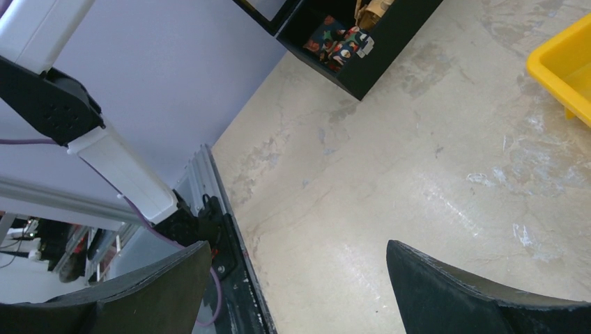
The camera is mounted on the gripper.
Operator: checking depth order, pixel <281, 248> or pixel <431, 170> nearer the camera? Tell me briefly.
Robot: Pixel <431, 170> is closer to the camera.
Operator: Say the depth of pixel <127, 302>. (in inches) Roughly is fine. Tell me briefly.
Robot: Looks like 3 inches.
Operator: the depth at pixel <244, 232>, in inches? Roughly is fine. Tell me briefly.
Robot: It's roughly 24 inches from the lens.
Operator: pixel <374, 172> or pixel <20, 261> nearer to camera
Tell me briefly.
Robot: Pretty sure it's pixel <374, 172>.
